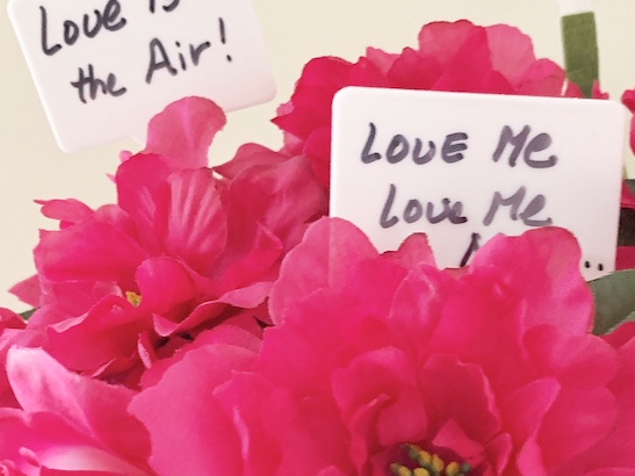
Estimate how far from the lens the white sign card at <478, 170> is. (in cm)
37.5
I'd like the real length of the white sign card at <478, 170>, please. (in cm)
7.7
